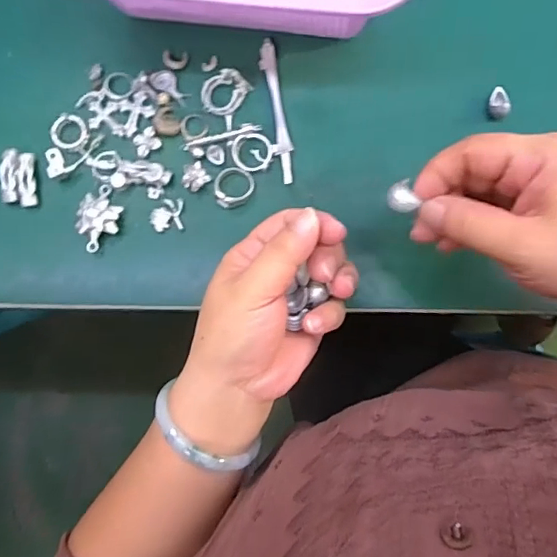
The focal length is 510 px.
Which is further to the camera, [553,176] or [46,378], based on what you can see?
[46,378]

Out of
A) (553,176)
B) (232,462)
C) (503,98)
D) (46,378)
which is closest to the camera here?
(553,176)

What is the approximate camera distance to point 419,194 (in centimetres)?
25.9

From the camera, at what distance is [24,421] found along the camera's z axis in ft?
3.434

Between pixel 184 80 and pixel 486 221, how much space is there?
0.749ft

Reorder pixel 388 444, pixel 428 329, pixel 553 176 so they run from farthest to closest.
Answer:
pixel 428 329 > pixel 388 444 > pixel 553 176

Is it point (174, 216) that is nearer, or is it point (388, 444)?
point (388, 444)

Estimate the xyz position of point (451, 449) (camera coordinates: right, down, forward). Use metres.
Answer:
(0.080, 0.080, 0.229)

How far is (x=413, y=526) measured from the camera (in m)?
0.199

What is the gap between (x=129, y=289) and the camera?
0.341m

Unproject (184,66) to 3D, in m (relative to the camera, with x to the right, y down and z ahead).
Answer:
(-0.064, -0.144, 0.355)

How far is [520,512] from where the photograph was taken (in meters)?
0.189

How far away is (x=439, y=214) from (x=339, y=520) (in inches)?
5.96

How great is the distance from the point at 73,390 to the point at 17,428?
12.5 cm

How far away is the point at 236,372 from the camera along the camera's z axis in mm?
261

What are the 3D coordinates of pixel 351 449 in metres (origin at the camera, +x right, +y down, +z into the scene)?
(0.037, 0.086, 0.250)

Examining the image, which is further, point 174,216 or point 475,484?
point 174,216

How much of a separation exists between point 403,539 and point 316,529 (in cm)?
3.8

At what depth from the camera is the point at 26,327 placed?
100.9 cm

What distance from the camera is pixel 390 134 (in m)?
0.341

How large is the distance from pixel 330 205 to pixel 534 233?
142mm

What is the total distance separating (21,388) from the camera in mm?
1032

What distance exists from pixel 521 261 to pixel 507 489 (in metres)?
0.100
